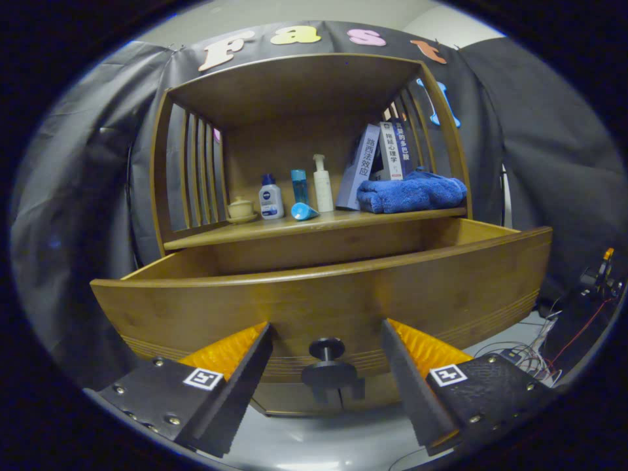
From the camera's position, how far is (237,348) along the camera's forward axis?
0.330 feet

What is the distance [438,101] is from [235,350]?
1.621ft

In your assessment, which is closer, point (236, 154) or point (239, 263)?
point (239, 263)

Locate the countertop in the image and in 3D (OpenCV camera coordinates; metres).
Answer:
[212, 235], at (-0.174, -0.001, 0.339)

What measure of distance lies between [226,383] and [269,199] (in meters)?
0.526

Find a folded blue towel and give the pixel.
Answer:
(411, 193)

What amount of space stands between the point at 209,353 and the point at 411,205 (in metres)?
0.319

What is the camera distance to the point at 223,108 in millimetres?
441

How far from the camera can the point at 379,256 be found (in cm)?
45.8

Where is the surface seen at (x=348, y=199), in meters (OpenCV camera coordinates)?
(0.079, -0.096, 0.479)

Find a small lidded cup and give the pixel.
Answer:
(241, 209)

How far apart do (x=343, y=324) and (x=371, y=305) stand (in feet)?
0.087

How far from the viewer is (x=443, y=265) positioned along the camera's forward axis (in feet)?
0.448

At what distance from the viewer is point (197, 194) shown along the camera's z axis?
0.442 metres

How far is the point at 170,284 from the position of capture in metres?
0.146

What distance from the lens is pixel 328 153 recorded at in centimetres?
61.7

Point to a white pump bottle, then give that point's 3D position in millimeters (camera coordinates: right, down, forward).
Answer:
(322,184), at (21, -158, 569)

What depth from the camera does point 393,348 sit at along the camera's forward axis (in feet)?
0.350

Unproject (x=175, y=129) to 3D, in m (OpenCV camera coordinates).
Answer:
(-0.533, -0.464, 0.588)

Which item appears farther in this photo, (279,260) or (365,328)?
(279,260)

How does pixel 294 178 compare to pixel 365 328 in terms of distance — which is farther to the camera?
pixel 294 178
